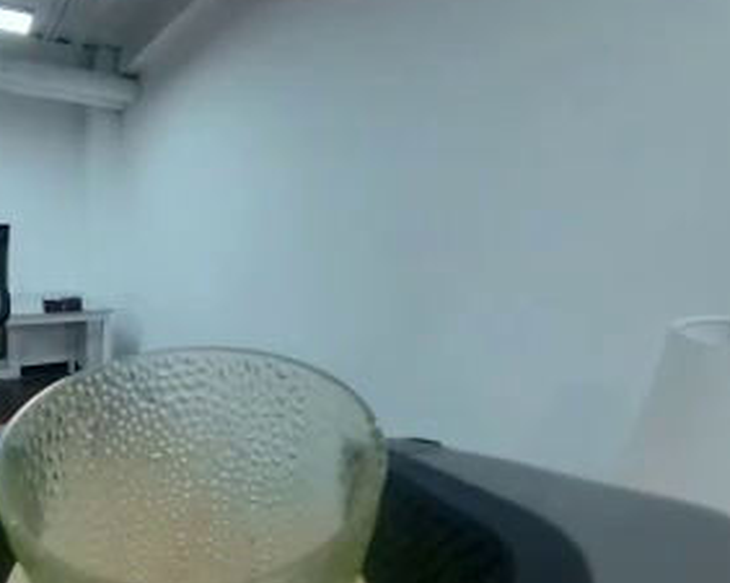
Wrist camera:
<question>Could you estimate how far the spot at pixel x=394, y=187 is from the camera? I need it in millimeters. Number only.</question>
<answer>1211</answer>
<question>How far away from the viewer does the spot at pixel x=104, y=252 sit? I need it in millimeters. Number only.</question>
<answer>2521</answer>
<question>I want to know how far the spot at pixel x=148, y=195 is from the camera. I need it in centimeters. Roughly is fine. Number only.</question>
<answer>213</answer>
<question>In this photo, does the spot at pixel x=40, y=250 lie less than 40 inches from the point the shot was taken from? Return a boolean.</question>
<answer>False</answer>
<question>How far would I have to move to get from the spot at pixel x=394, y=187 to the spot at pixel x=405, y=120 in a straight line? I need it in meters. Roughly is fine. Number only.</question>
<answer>0.20</answer>
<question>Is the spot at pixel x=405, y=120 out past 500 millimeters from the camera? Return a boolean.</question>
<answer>True</answer>
